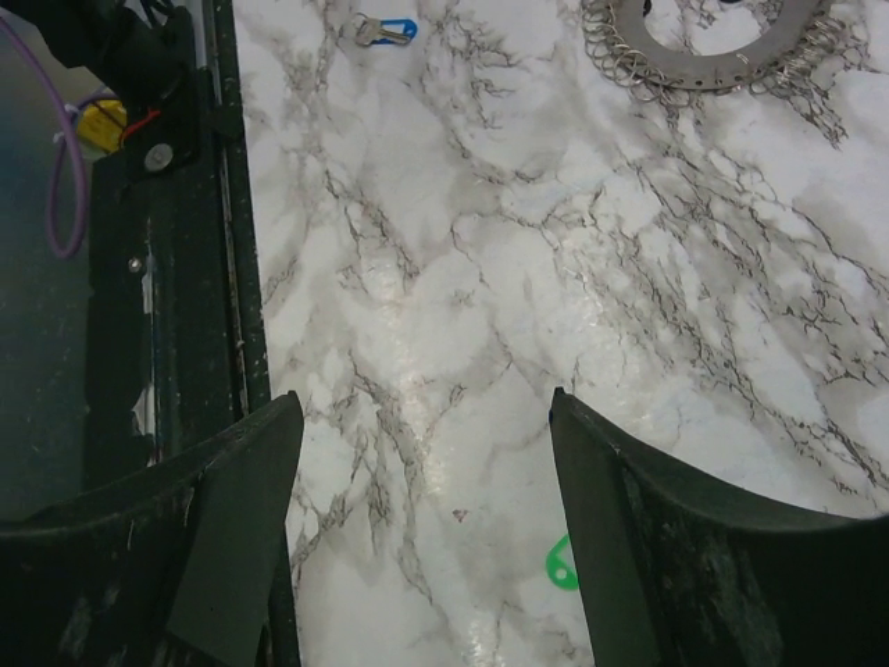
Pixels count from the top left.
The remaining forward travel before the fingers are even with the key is 405 millimetres.
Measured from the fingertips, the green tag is 177 millimetres away.
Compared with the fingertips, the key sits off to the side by 55 millimetres to the left.
